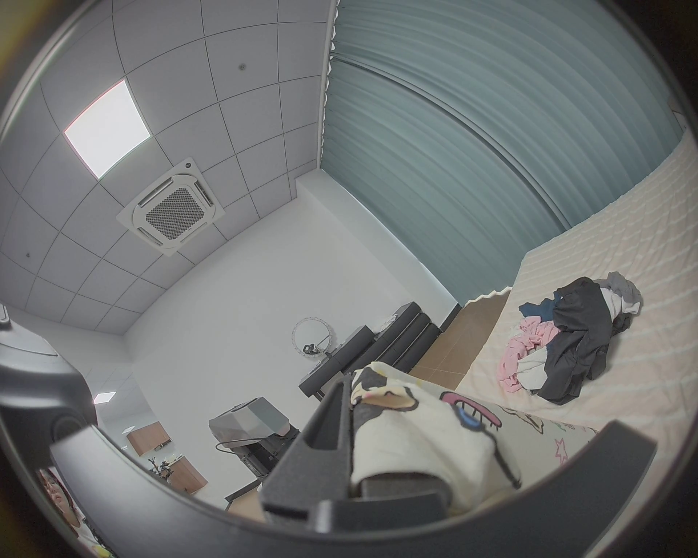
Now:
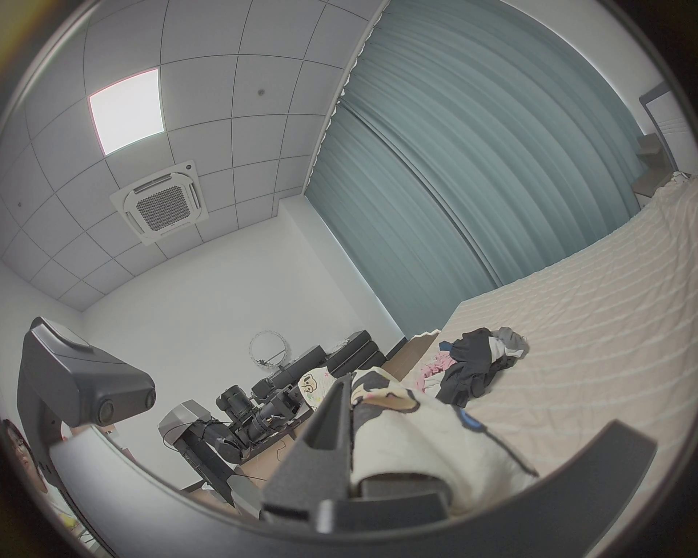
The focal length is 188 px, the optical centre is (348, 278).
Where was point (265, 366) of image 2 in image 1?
[311, 355]
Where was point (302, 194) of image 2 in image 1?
[318, 167]
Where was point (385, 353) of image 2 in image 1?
[439, 325]
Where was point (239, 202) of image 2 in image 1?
[253, 190]
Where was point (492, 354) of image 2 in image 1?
[610, 312]
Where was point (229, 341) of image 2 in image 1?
[270, 335]
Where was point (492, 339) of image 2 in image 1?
[606, 291]
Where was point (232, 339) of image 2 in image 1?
[273, 333]
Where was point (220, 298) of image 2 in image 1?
[254, 292]
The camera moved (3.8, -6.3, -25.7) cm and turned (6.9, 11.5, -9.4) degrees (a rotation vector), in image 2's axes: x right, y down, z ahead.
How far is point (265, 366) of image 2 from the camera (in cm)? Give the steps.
Match in image 1: (311, 355)
Lens distortion: too large to triangulate
Estimated depth: about 215.6 cm
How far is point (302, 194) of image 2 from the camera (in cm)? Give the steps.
Match in image 1: (318, 167)
Lens distortion: too large to triangulate
Estimated depth: about 298.5 cm
